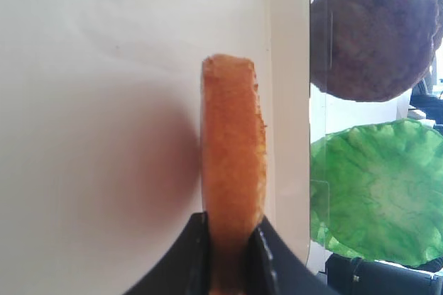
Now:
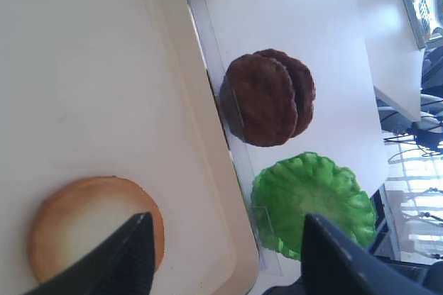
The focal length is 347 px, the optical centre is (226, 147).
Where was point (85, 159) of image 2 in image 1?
[140, 46]
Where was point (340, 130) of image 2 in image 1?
[371, 110]
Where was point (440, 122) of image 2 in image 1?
hidden
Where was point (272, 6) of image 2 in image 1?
out of view
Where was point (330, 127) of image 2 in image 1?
[366, 104]
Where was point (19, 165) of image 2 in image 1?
[34, 15]
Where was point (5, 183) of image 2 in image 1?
[1, 41]
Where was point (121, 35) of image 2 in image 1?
out of view
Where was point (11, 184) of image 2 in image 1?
[12, 47]
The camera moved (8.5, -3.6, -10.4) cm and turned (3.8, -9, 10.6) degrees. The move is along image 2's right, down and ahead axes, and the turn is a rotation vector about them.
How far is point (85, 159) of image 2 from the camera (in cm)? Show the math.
Match in image 1: (140, 46)
Lens distortion: small
Without the rotation = (140, 46) rotated by (-3.8, 9, -10.6) degrees = (183, 85)
Disparity in x = 183 - 85 = 98 px
Pixels from centre = 183 - 226 = -43 px
Depth = (focal length * move right - pixels from centre * move ahead) / disparity = (347 * 8.5 - (-43) * (-10.4)) / 98 = (2949.5 - 447.2) / 98 = 2502.3 / 98 = 25.5 cm
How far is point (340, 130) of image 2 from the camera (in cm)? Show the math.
Match in image 1: (371, 110)
Lens distortion: small
Without the rotation = (371, 110) rotated by (-3.8, 9, -10.6) degrees = (430, 98)
Disparity in x = 430 - 340 = 90 px
Pixels from centre = 430 - 226 = 204 px
Depth = (focal length * move right - pixels from centre * move ahead) / disparity = (347 * 8.5 - 204 * (-10.4)) / 90 = (2949.5 - (-2121.6)) / 90 = 5071.1 / 90 = 56.3 cm
